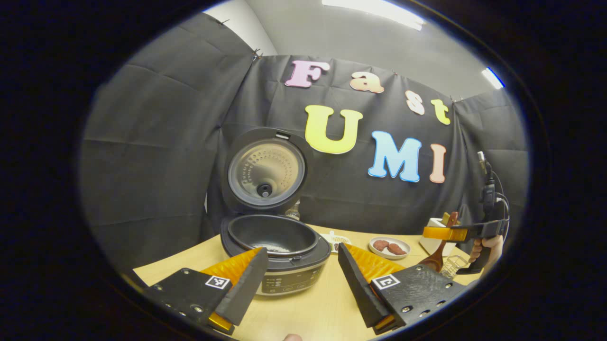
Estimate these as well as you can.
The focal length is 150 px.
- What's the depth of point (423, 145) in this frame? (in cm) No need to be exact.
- 78 centimeters
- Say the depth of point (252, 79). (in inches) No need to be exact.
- 36 inches
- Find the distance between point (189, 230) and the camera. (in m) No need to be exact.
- 0.63 meters
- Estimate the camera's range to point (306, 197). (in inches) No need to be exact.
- 34 inches
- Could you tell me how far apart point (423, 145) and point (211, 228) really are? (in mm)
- 1582 millimeters
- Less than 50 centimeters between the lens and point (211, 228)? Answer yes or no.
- no
